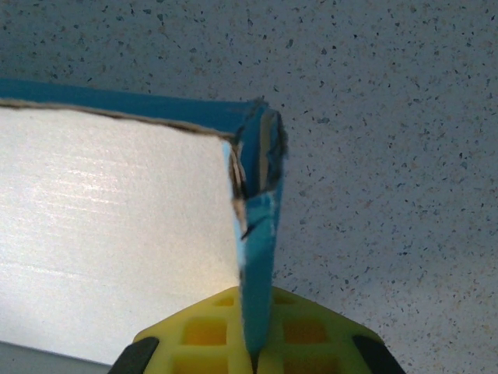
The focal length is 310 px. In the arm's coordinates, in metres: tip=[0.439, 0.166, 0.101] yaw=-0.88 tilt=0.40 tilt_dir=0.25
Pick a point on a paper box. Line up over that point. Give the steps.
Paper box: pixel (141, 200)
Going straight down, the gripper lands at: (227, 235)
Error right in the image ≈ -0.044 m
Error up in the image ≈ 0.024 m
Image right, in the arm's axes = (cos(yaw), sin(yaw)) = (cos(-0.88), sin(-0.88)) = (0.637, -0.771)
Image up, in the arm's axes = (-sin(yaw), cos(yaw)) = (0.771, 0.637)
Move = error right * image right + error up * image up = -0.044 * (0.637, -0.771) + 0.024 * (0.771, 0.637) = (-0.010, 0.049) m
New position = tip + move = (0.439, 0.166) + (-0.010, 0.049) = (0.429, 0.215) m
Length of the move = sqrt((-0.010)^2 + 0.049^2) = 0.050 m
Lined up already (within 0.02 m)? 0.050 >= 0.02, so no
